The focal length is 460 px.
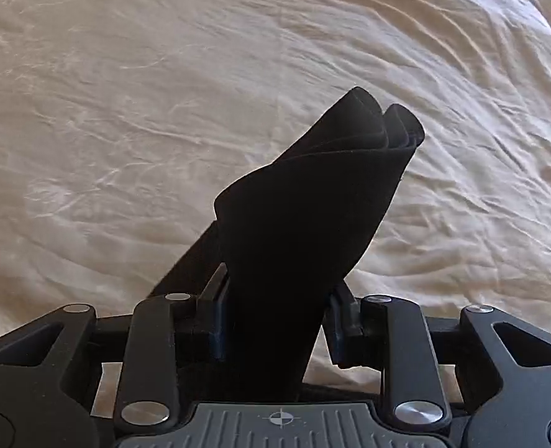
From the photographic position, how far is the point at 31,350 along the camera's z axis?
3.14 inches

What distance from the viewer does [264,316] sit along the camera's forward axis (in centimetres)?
11.5

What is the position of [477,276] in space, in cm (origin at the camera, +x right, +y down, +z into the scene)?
(21.8, 6.1, 46.6)

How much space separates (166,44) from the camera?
687 millimetres

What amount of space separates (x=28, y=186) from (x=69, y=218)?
0.065m

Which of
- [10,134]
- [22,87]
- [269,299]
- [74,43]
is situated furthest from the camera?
[74,43]

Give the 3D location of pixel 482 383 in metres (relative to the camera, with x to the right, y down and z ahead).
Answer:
(0.036, 0.029, 0.073)

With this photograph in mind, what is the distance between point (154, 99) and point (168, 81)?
0.055m

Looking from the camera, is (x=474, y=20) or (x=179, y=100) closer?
(x=179, y=100)

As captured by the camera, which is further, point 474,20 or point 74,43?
point 474,20

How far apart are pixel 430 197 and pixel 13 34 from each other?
0.687 m

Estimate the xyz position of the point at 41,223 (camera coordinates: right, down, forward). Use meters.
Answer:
(-0.218, 0.004, 0.392)

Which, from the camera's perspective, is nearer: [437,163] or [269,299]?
[269,299]

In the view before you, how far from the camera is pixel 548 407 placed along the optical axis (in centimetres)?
5.8

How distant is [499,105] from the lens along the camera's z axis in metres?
0.802

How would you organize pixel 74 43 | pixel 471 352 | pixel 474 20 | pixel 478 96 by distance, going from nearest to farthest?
pixel 471 352 → pixel 74 43 → pixel 478 96 → pixel 474 20

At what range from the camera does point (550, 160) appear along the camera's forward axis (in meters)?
0.695

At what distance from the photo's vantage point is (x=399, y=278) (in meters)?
0.447

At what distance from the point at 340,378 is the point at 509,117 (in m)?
0.656

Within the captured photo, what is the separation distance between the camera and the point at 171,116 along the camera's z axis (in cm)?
55.1

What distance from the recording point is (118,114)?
0.534 metres

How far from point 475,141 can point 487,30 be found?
0.507 m

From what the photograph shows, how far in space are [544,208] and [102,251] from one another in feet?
1.879
